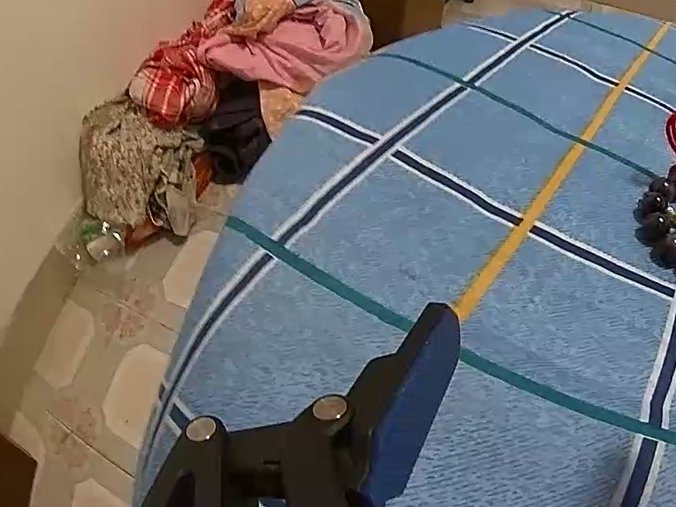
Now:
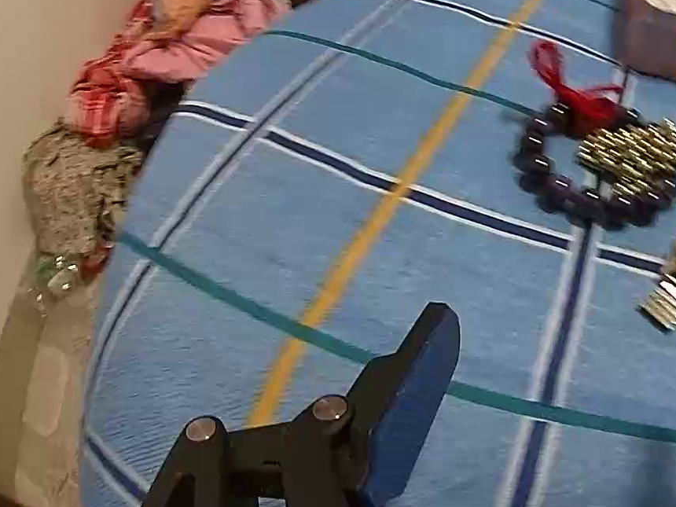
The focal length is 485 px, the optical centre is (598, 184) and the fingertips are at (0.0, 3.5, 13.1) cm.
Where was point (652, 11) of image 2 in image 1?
out of view
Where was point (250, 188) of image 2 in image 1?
[378, 201]
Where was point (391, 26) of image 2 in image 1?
[508, 69]
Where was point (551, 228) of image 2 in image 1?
[659, 277]
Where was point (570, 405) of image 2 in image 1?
[674, 429]
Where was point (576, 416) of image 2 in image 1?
out of view
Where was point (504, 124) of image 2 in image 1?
[617, 177]
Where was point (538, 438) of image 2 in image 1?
[647, 453]
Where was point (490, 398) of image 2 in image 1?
[608, 416]
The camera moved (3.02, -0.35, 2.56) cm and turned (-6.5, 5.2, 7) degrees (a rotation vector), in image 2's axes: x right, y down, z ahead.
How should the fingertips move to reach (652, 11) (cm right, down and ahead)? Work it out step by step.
In image 1: out of view, so can't triangulate
Depth by eye ≈ 28.1 cm
Right of the camera ≈ 3.3 cm
Down from the camera ≈ -10.6 cm
From the fingertips = (right, down, depth) − fingertips = (3.3, -10.6, 28.1) − (0.0, 3.5, 13.1) = (3.3, -14.1, 15.0) cm
Would the fingertips close on that exact spot? no
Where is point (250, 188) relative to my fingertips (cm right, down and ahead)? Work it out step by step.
In image 1: (378, 201)
Lens distortion: too large to triangulate
Depth by eye ≈ 16.1 cm
Right of the camera ≈ -14.3 cm
Down from the camera ≈ 0.1 cm
From the fingertips = (right, down, depth) − fingertips = (-14.3, 0.1, 16.1) − (0.0, 3.5, 13.1) = (-14.3, -3.4, 3.0) cm
Would the fingertips close on that exact spot? no
